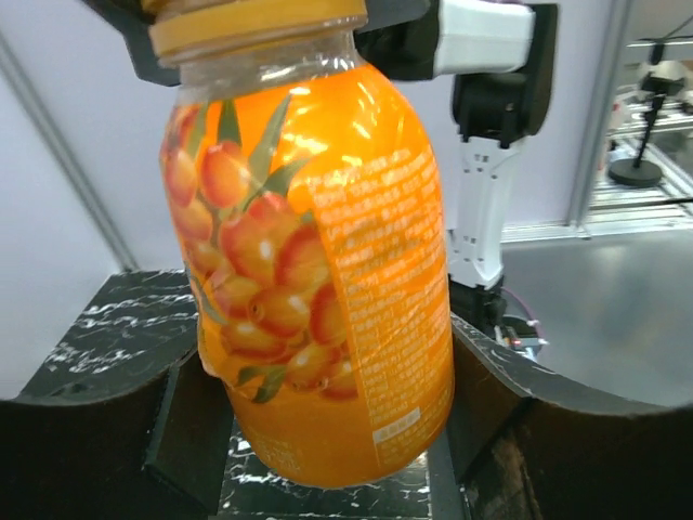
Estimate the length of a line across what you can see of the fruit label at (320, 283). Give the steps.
True size ≈ 5.3 cm
Endpoints: (199, 309), (444, 257)
Apparent size = √((444 - 199)² + (309 - 257)²) = 250 px
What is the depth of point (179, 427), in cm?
8.6
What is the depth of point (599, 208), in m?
0.907
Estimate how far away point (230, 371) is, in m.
0.089
